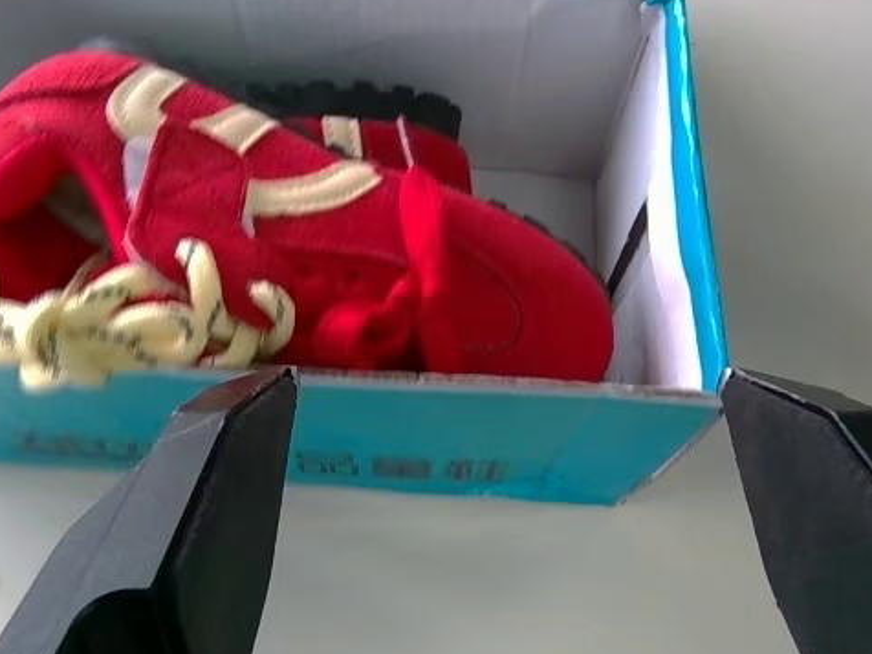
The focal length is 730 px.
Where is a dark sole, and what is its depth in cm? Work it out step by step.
Pixel: (286, 99)
Opposite edges: (246, 88), (460, 117)
Size in the image = √((460 − 246)² + (117 − 88)²) = 216 px
Physical size ≈ 6.8 cm
Distance from the camera = focal length × physical size ÷ size in the image = 730 × 6.8 ÷ 216 = 23.0 cm
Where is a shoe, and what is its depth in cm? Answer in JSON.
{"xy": [261, 246], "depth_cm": 16.0}
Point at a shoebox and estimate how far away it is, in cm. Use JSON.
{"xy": [563, 57], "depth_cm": 21.1}
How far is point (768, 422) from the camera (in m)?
0.091
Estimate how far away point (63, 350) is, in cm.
13.8
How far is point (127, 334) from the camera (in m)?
0.141
